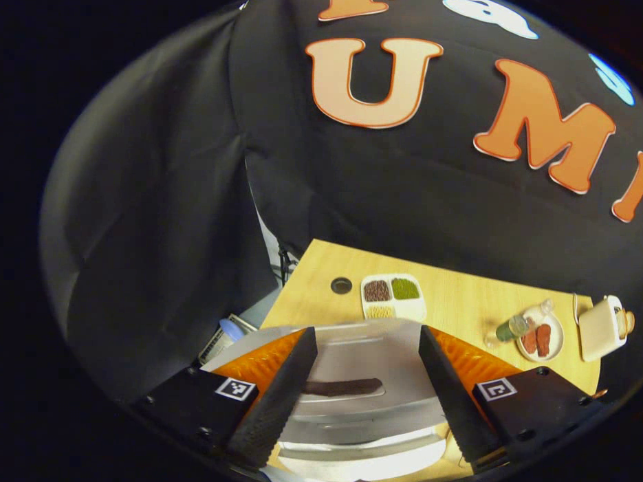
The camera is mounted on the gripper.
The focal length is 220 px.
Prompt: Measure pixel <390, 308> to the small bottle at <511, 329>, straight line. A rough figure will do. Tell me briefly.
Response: 29 cm or so.

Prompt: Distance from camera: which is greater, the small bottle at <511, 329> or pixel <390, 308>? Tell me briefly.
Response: Pixel <390, 308>, by depth.

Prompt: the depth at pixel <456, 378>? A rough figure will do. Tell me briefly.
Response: Estimated at 7 cm.

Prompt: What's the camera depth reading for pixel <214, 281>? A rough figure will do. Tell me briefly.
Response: 87 cm from the camera.

